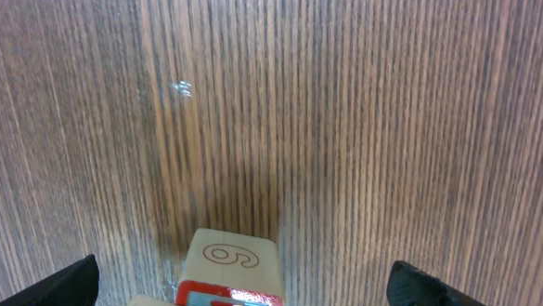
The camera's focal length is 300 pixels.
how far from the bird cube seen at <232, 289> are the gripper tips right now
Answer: 16 millimeters.
